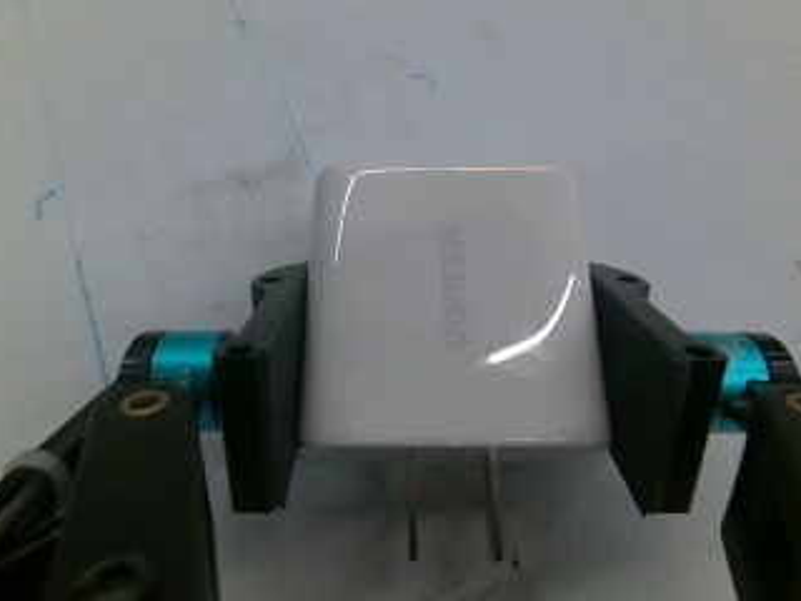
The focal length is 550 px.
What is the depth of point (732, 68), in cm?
13.7
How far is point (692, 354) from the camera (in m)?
0.066
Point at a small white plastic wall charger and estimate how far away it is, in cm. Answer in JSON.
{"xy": [451, 369], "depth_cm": 7.5}
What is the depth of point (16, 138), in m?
0.132
